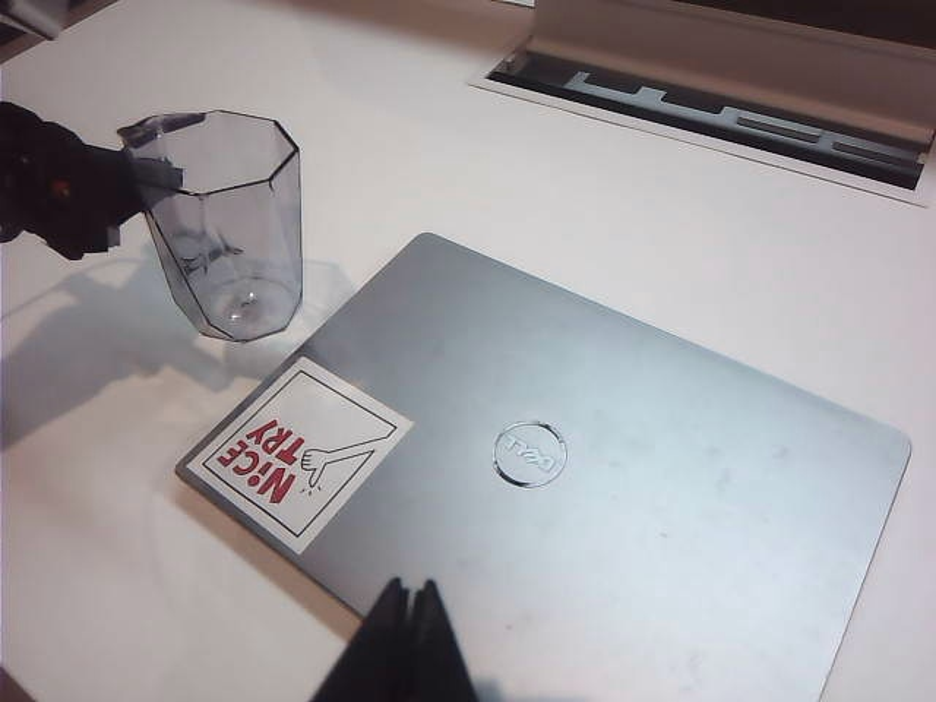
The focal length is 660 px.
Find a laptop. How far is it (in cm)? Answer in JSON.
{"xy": [641, 518], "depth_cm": 32.9}
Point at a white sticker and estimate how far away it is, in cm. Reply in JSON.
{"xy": [290, 459], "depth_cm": 36.7}
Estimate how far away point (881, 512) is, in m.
0.320
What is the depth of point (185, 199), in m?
0.322
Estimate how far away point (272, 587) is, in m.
0.344
